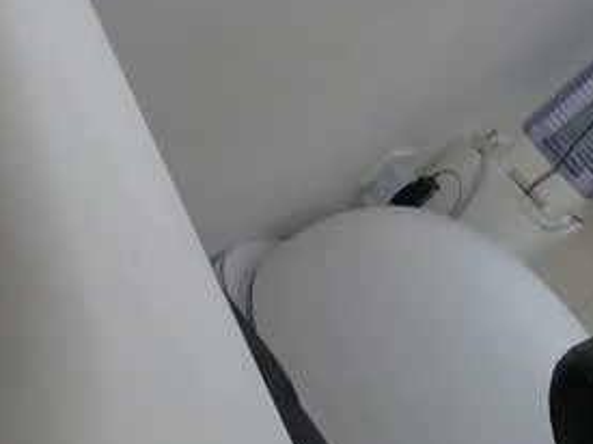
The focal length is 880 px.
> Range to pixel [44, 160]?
The camera sees pixel [44, 160] at a depth of 6.1 cm.
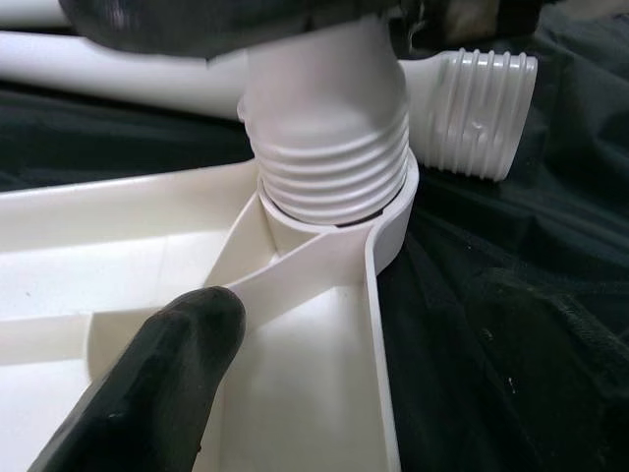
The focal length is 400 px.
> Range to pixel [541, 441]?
The camera sees pixel [541, 441] at a depth of 7.3 cm.
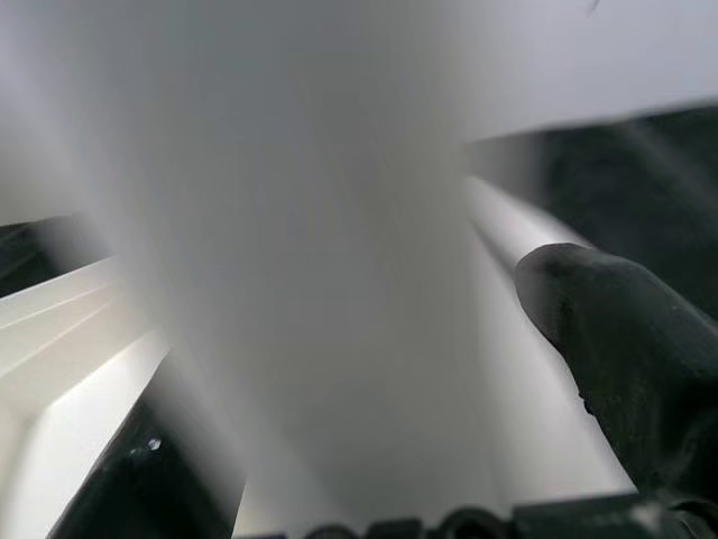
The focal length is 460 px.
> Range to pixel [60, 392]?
The camera sees pixel [60, 392] at a depth of 25.4 cm.
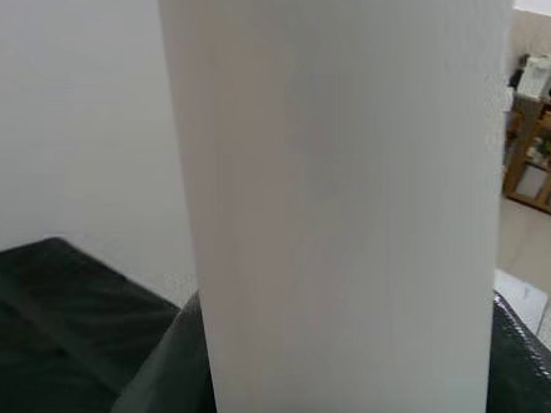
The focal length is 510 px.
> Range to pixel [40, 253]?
The camera sees pixel [40, 253] at a depth of 54.3 cm.
